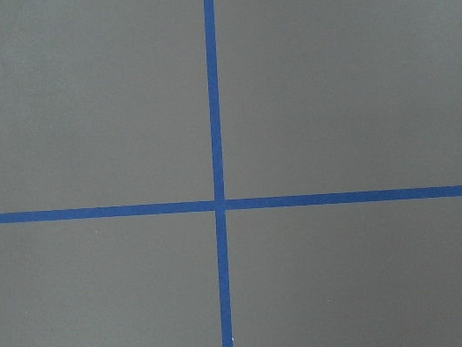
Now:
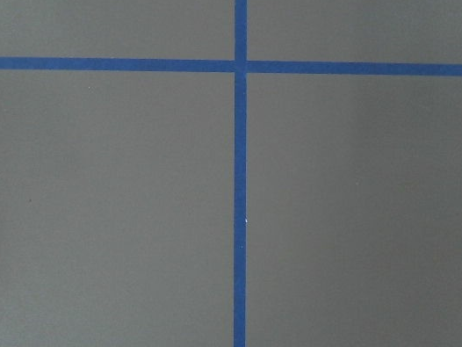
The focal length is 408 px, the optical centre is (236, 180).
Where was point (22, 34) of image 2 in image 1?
[39, 192]
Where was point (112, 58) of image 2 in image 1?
[112, 206]
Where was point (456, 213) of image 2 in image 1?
[424, 322]
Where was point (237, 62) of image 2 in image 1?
[217, 202]
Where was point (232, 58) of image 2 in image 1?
[212, 199]
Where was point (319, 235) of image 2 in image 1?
out of view
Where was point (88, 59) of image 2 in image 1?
[92, 208]
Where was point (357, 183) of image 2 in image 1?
[330, 299]
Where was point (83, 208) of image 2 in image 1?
[93, 335]
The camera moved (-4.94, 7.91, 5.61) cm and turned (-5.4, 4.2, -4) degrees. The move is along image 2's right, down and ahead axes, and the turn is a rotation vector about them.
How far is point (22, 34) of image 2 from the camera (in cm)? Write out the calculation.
In image 1: (39, 192)
Lens distortion: small
Without the rotation = (39, 192) rotated by (5.4, -4.2, 4) degrees = (1, 138)
Disparity in y = 138 - 34 = 104 px
Pixels from centre = 138 - 180 = -42 px
Depth = (focal length · move down - pixels from centre · move ahead) / disparity = (408 · 7.91 - (-42) · 5.61) / 104 = (3227.28 - (-235.62)) / 104 = 3462.9 / 104 = 33.3 cm
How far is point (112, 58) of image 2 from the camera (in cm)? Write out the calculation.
In image 1: (112, 206)
Lens distortion: small
Without the rotation = (112, 206) rotated by (5.4, -4.2, 4) degrees = (78, 158)
Disparity in y = 158 - 58 = 100 px
Pixels from centre = 158 - 180 = -22 px
Depth = (focal length · move down - pixels from centre · move ahead) / disparity = (408 · 7.91 - (-22) · 5.61) / 100 = (3227.28 - (-123.42)) / 100 = 3350.7 / 100 = 33.5 cm
